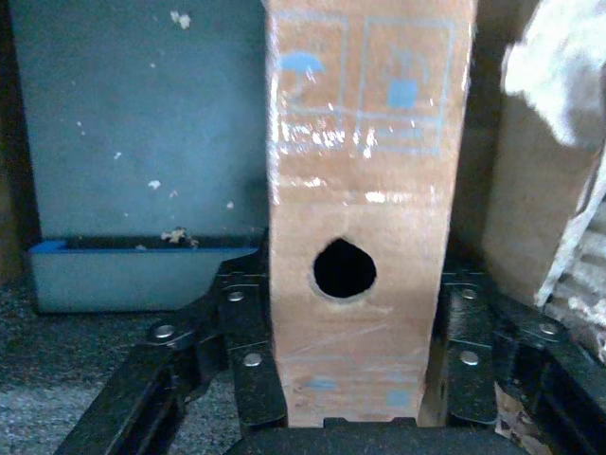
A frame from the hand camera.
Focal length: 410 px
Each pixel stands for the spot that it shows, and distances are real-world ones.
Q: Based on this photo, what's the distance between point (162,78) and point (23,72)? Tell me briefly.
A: Looks like 3.2 in.
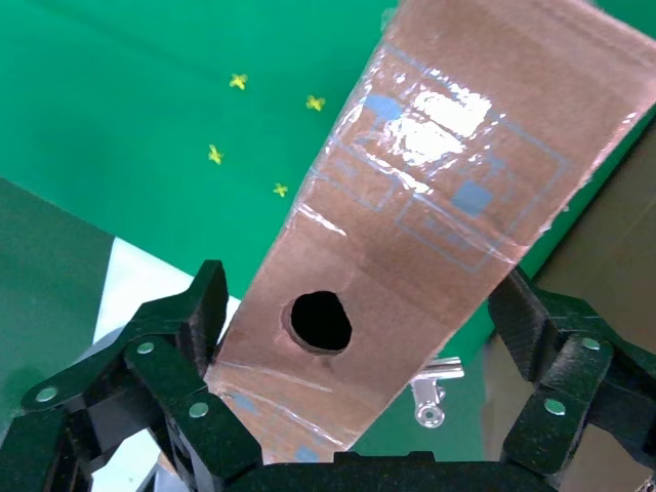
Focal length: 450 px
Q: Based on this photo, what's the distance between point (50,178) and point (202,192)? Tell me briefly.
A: Looks like 6.8 in.
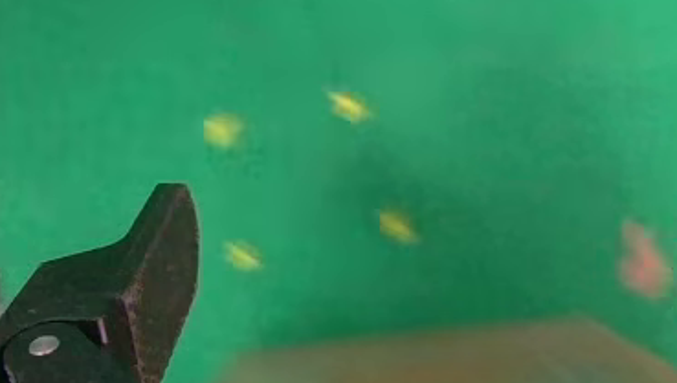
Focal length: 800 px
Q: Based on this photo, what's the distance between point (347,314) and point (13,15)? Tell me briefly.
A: Looks like 9.5 in.
